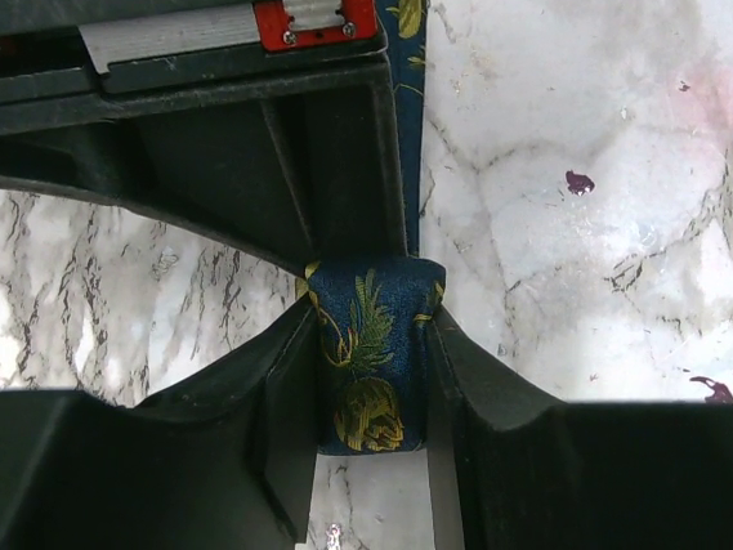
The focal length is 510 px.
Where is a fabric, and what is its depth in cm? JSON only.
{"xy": [375, 305], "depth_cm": 12.7}
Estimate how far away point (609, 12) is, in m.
0.175
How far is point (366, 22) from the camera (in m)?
0.086
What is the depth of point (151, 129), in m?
0.105
